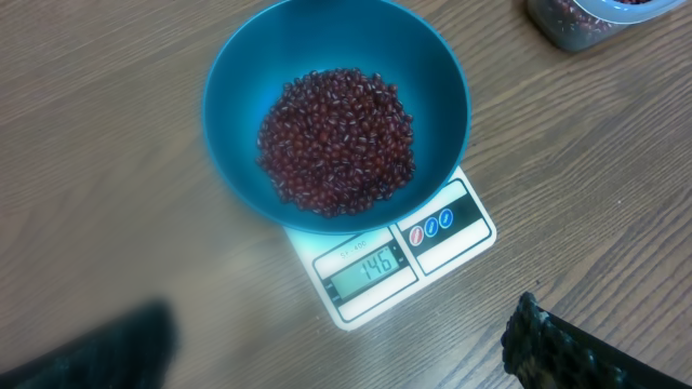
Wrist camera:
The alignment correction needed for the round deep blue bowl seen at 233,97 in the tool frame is 0.079 metres to the left and 0.026 metres up.
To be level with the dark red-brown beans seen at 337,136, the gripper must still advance 0.179 metres.
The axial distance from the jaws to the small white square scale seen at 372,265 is 0.155 metres.
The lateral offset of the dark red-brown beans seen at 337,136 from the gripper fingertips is 0.006 metres to the left.
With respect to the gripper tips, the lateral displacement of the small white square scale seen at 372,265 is 0.021 metres to the right.
